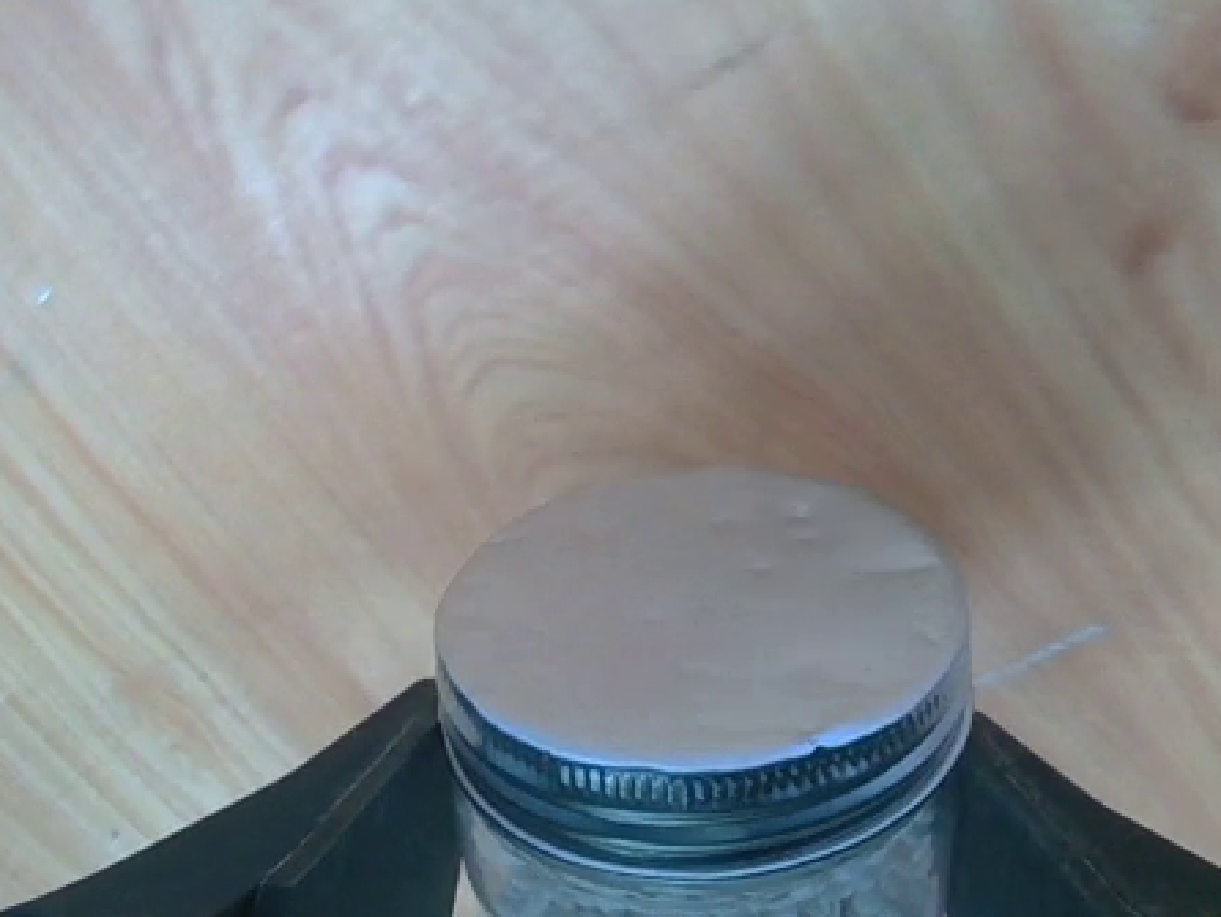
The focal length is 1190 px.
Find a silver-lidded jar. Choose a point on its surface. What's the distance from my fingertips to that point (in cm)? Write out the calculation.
Where the fingertips would meet: at (702, 732), depth ~ 14.9 cm
Silver-lidded jar: at (707, 625), depth ~ 12.4 cm
Ahead = object depth - fingertip depth = 12.4 - 14.9 = -2.5 cm
Right of the fingertips ~ 0.1 cm
Down from the fingertips ~ -1.4 cm
Distance = sqrt(ahead**2 + right**2 + down**2) = sqrt((-2.5)**2 + 0.1**2 + (-1.4)**2) = 2.9 cm
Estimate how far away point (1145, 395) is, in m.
0.18
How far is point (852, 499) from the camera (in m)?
0.14
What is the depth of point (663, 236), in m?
0.17
